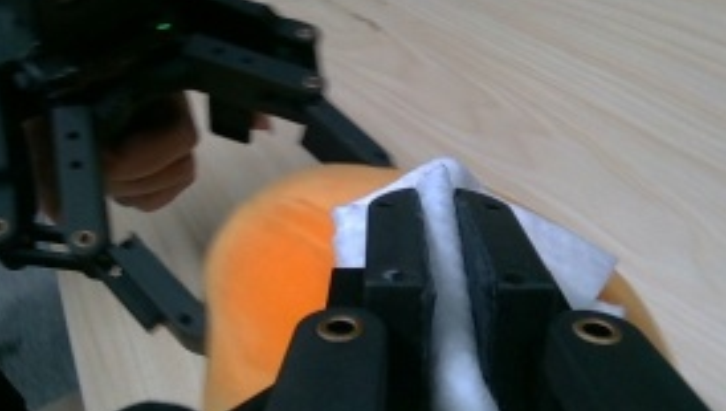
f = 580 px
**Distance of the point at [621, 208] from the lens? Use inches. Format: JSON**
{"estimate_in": 9.9}

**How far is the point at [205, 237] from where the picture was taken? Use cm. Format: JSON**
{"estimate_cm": 31.9}

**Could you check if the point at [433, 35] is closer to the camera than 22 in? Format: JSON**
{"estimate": true}

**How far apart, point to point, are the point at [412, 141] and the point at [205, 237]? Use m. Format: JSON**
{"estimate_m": 0.126}

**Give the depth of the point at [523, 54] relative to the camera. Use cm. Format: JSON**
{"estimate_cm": 35.1}

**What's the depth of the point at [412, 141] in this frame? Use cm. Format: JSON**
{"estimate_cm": 32.4}

